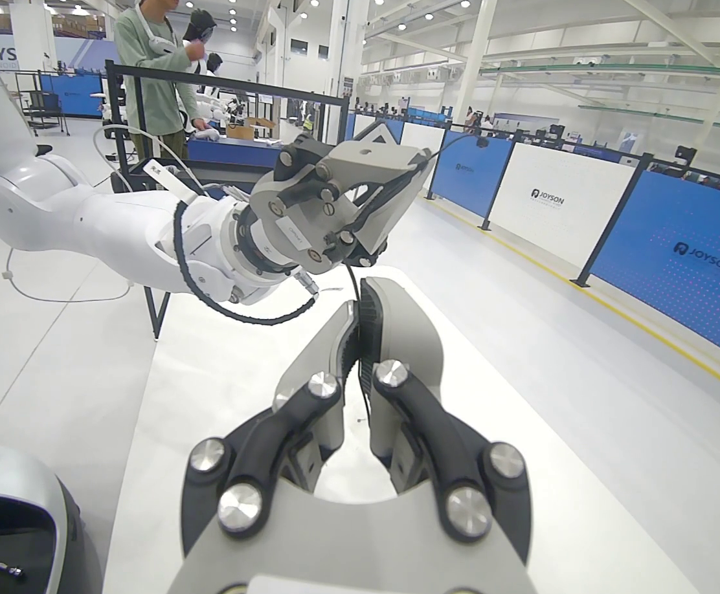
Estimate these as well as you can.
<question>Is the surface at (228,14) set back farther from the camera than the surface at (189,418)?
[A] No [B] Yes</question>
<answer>B</answer>
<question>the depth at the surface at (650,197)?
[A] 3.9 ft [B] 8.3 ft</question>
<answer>B</answer>
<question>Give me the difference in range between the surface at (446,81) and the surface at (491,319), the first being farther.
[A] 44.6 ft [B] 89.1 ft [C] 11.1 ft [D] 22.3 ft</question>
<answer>C</answer>
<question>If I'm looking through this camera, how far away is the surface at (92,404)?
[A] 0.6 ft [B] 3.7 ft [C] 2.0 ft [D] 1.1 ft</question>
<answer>B</answer>
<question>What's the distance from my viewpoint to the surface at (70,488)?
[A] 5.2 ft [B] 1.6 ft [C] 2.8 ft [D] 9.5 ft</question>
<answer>C</answer>
